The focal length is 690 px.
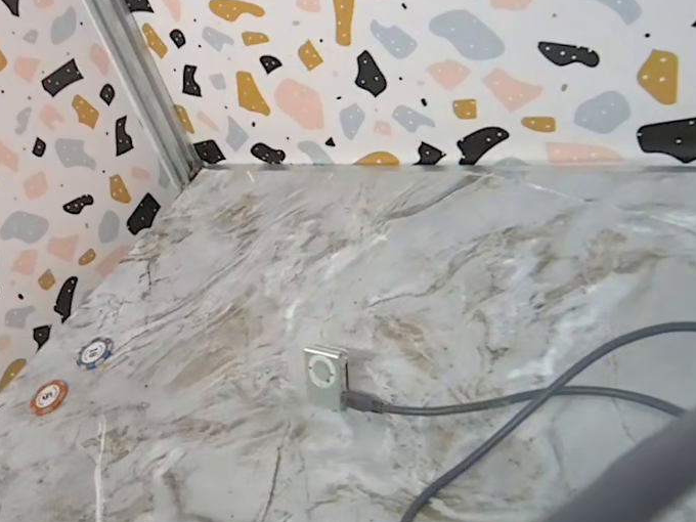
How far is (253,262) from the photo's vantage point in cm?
66.9

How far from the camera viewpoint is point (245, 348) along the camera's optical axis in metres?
0.58

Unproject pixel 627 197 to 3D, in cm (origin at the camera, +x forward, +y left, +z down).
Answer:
(58.9, -19.0, -4.0)

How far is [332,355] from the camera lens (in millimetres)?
487

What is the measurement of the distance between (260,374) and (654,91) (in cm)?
35.1

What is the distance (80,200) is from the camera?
0.78m

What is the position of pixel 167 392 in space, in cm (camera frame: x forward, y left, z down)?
(56.3, 15.4, 10.4)

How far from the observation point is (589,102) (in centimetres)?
63.3

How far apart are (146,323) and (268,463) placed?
0.746 ft

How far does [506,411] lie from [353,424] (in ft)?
0.31

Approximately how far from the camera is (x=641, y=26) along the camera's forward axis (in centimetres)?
58.3

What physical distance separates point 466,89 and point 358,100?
0.11 meters

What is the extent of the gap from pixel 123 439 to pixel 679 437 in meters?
0.52

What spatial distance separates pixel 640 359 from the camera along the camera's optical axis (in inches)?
18.62

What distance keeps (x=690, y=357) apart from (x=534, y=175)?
0.22 meters

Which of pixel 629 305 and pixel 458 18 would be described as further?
pixel 458 18

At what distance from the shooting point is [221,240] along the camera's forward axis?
0.72m

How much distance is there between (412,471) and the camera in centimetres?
44.8

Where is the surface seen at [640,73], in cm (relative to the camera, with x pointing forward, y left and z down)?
(60.5, -20.0, -12.6)
